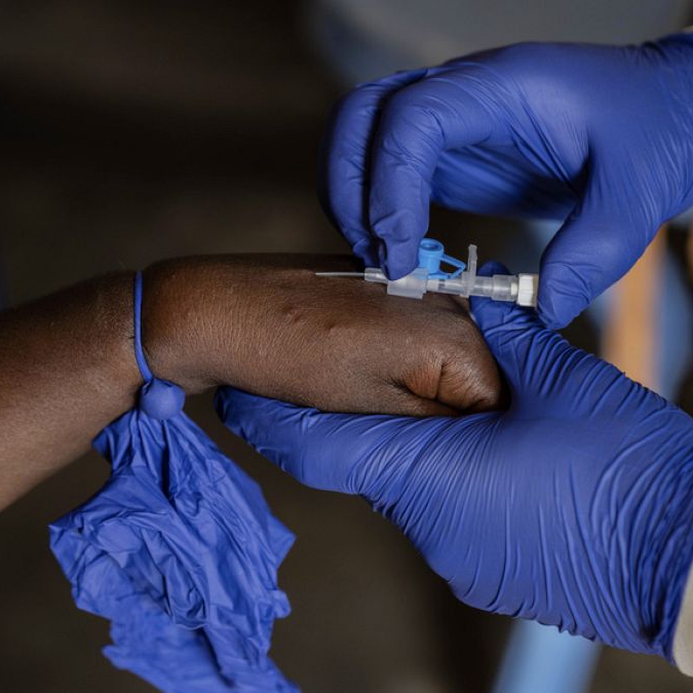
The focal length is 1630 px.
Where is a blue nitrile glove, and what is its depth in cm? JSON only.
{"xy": [528, 485], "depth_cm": 49.2}
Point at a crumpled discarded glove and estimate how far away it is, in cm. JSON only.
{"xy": [175, 551], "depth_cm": 50.9}
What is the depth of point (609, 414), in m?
0.503
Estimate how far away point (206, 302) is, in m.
0.517
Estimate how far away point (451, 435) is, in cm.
50.7
